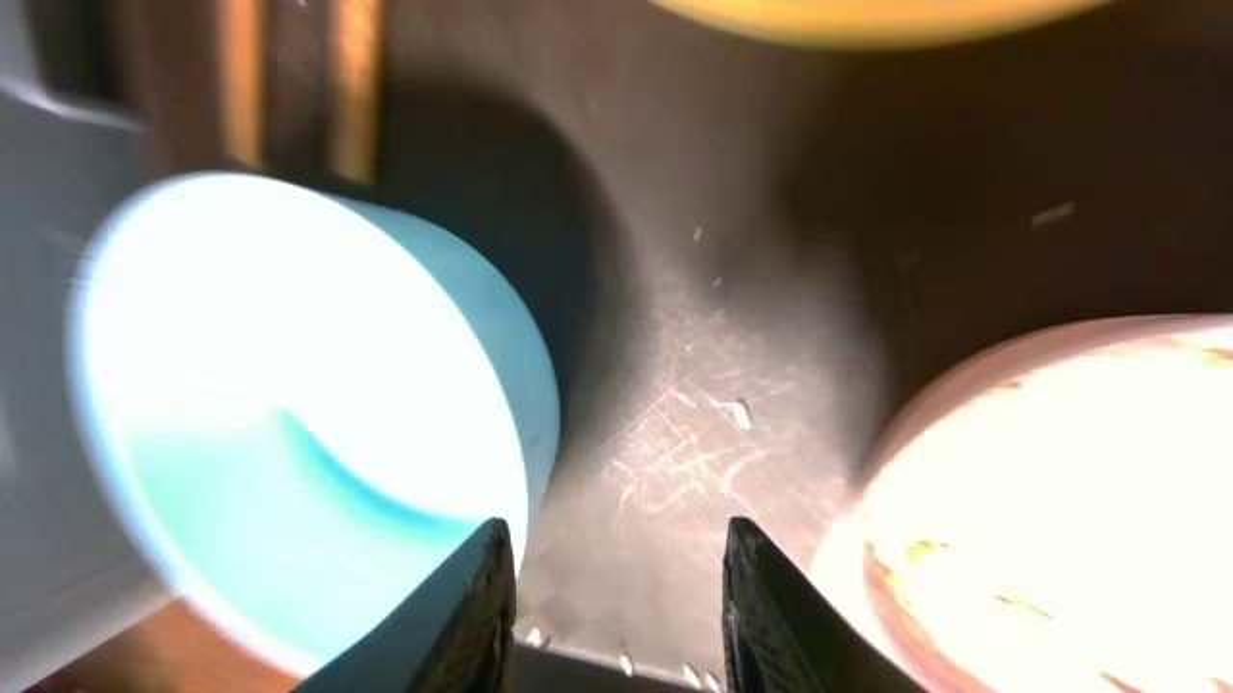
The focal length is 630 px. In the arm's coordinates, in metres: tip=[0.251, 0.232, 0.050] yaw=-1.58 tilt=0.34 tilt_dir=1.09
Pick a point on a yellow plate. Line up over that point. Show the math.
Yellow plate: at (944, 27)
Where the gripper would land: (689, 418)
Offset right in the picture ~ 0.046 m
Offset up in the picture ~ 0.085 m
Picture right, in the arm's axes = (cos(yaw), sin(yaw)) = (cos(-1.58), sin(-1.58)) = (-0.009, -1.000)
Picture up, in the arm's axes = (-sin(yaw), cos(yaw)) = (1.000, -0.009)
Move = offset right * picture right + offset up * picture up = 0.046 * (-0.009, -1.000) + 0.085 * (1.000, -0.009) = (0.085, -0.047) m
Target = tip + move = (0.251, 0.232) + (0.085, -0.047) = (0.336, 0.185) m
Distance to move = sqrt(0.085**2 + (-0.047)**2) = 0.097 m
Lined up already (within 0.02 m)? 0.097 >= 0.02, so no
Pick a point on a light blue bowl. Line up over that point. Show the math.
Light blue bowl: at (318, 410)
Where the gripper would land: (689, 418)
Offset right in the picture ~ -0.112 m
Offset up in the picture ~ -0.011 m
Picture right, in the arm's axes = (cos(yaw), sin(yaw)) = (cos(-1.58), sin(-1.58)) = (-0.009, -1.000)
Picture up, in the arm's axes = (-sin(yaw), cos(yaw)) = (1.000, -0.009)
Move = offset right * picture right + offset up * picture up = -0.112 * (-0.009, -1.000) + (-0.011) * (1.000, -0.009) = (-0.010, 0.112) m
Target = tip + move = (0.251, 0.232) + (-0.010, 0.112) = (0.241, 0.344) m
Distance to move = sqrt((-0.010)**2 + 0.112**2) = 0.112 m
Lined up already (within 0.02 m)? 0.112 >= 0.02, so no
